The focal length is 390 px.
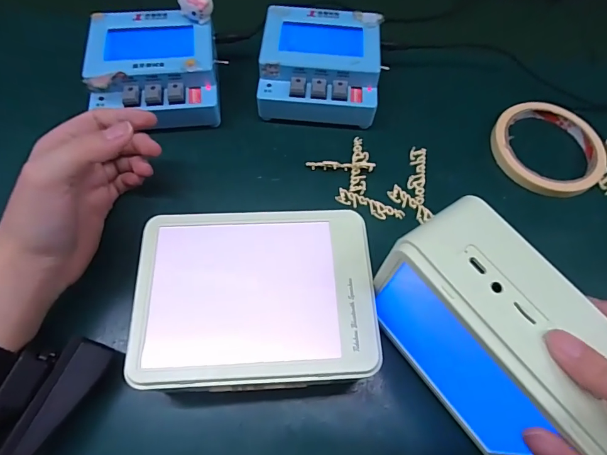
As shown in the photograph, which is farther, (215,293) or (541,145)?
(541,145)

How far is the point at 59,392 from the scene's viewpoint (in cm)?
21.8

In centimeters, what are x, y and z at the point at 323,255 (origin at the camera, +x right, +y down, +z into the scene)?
(1.3, 1.8, 24.4)

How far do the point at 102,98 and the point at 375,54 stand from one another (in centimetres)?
23.1

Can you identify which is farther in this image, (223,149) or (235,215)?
(223,149)

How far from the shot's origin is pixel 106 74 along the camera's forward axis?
308 mm

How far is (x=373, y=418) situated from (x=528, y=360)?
0.12m

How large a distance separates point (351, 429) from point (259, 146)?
232 mm

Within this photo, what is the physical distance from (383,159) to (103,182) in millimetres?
222

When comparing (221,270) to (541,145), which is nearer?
(221,270)

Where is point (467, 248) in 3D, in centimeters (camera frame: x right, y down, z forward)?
(7.9, 1.0, 18.9)

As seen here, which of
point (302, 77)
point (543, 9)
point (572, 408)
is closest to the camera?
point (572, 408)

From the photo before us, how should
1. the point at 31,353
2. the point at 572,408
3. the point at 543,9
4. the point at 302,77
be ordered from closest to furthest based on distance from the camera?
the point at 572,408
the point at 31,353
the point at 302,77
the point at 543,9

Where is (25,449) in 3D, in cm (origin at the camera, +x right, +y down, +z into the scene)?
(-14.7, 11.7, 20.9)

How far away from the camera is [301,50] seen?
336mm

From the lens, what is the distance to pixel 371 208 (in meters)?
0.32

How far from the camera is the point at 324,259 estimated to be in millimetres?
243

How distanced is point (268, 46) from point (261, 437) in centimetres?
29.8

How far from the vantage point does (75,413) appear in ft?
0.78

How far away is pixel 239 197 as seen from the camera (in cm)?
31.8

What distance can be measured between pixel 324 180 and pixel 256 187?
0.06m

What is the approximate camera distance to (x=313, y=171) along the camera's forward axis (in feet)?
1.08

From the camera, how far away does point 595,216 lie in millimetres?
323
